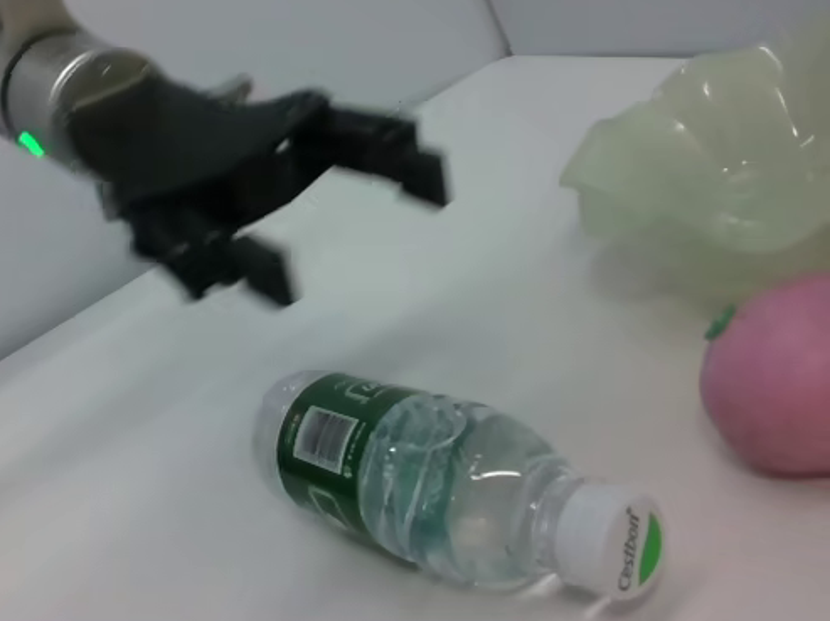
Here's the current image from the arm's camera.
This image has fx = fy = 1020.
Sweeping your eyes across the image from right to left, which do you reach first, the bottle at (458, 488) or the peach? the peach
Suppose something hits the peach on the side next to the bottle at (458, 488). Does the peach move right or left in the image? right
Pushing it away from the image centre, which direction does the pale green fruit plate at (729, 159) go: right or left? right
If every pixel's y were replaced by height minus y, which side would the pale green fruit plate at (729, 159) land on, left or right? right
